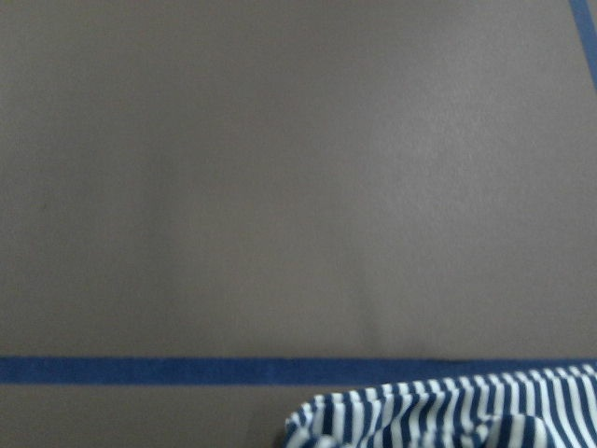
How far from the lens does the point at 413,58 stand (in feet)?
0.72

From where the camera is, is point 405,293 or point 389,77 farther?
point 389,77

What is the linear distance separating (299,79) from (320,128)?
29mm

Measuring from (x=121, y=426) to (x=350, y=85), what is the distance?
0.18 meters

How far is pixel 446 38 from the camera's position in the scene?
225 mm

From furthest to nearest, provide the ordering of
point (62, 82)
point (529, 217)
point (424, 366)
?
1. point (62, 82)
2. point (529, 217)
3. point (424, 366)

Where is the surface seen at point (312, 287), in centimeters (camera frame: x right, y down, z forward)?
(0.6, 2.6, 18.0)

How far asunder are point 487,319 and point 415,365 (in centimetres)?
3.6

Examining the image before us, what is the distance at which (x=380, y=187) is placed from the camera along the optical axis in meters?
0.20

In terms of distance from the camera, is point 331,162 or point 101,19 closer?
point 331,162

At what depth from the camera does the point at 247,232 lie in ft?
0.62

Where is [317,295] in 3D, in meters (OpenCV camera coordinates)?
(0.008, 0.028, 0.179)

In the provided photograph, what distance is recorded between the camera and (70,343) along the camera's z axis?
0.559 ft

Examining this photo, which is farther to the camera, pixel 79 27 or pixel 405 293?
pixel 79 27

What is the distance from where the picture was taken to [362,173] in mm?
199

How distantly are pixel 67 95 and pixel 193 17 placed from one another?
75 mm

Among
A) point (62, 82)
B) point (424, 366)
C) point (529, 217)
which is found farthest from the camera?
point (62, 82)

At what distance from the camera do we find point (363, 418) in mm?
159

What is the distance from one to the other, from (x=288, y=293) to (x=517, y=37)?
0.590ft

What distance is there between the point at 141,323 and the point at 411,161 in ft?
0.45

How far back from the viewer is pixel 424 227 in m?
0.19

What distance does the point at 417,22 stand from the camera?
0.750 ft

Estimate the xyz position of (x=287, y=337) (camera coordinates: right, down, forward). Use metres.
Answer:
(-0.004, 0.044, 0.173)
